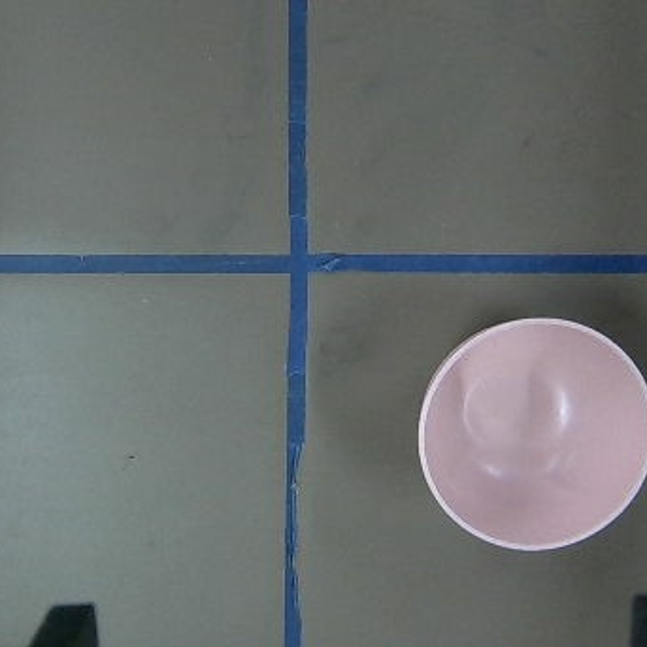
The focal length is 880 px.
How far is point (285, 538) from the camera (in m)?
0.505
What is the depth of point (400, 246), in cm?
48.3
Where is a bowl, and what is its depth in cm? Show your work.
Location: (540, 410)
Opposite edges: (537, 319), (537, 549)
Size in pixels = 549 - 319 = 230 px
Real size ≈ 12.1 cm
Distance from the camera = focal length * real size / size in pixels = 880 * 12.1 / 230 = 46.3 cm
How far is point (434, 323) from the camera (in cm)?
49.1
